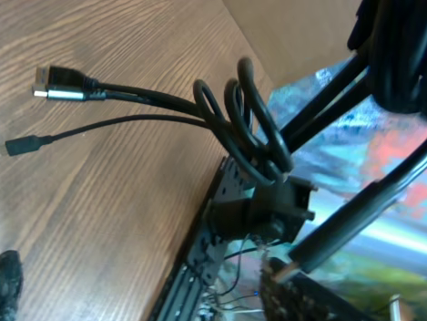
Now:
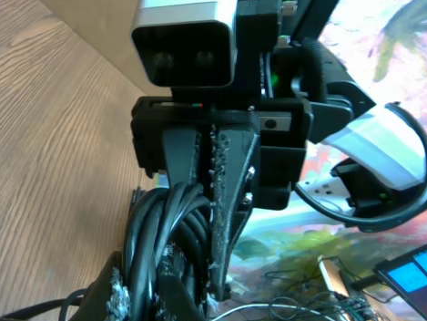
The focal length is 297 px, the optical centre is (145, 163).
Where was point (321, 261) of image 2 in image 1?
[396, 300]
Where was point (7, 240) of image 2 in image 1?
[102, 164]
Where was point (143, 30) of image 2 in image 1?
moved
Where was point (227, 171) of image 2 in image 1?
moved
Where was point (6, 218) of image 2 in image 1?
[105, 144]
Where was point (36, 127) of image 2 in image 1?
[150, 65]
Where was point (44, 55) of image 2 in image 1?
out of view
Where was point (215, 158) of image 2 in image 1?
moved
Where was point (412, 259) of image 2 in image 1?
out of view
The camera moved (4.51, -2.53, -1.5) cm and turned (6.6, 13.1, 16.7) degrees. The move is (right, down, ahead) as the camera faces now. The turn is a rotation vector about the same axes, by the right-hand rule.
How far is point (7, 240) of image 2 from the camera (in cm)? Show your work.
In image 1: (102, 164)
Lens distortion: small
Corrected for the turn = (102, 164) rotated by (-6.6, -13.1, -16.7) degrees = (37, 223)
Parallax in x = 37 - 7 = 30 px
Pixels from centre = 37 - 145 = -108 px
Depth = (focal length * move right - pixels from centre * move ahead) / parallax = (297 * 4.51 - (-108) * (-1.5)) / 30 = (1339.47 - 162) / 30 = 1177.47 / 30 = 39.2 cm
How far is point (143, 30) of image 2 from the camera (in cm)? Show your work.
In image 1: it moved, so can't triangulate
Depth ~ 12.2 cm
